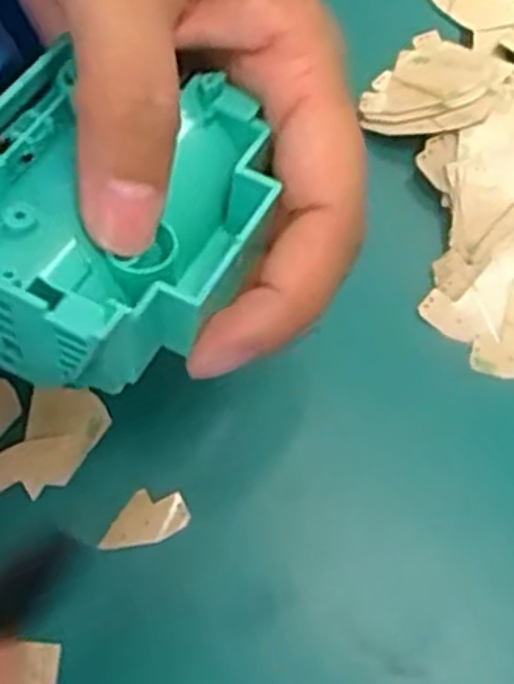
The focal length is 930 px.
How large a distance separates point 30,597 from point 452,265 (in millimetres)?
161

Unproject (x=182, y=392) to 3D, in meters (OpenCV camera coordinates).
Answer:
(-0.022, 0.015, 0.282)

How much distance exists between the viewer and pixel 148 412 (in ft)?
0.916

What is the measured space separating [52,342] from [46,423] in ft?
0.338

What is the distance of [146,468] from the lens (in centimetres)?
27.4

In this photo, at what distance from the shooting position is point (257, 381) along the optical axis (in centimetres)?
29.0

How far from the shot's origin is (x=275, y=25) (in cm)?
20.0

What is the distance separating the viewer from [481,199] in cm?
29.3

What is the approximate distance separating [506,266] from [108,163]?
0.511 feet

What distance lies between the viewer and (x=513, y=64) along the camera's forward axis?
0.313 m

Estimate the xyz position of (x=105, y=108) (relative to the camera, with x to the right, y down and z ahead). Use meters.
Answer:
(-0.029, -0.044, 0.176)

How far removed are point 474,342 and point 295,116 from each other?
0.117m

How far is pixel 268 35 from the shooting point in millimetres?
201

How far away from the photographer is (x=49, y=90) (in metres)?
0.204

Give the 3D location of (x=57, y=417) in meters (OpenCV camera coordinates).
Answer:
(-0.060, 0.022, 0.278)

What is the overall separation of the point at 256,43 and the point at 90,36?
0.134ft

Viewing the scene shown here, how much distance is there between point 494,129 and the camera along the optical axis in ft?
0.977

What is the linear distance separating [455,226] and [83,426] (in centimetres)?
13.1
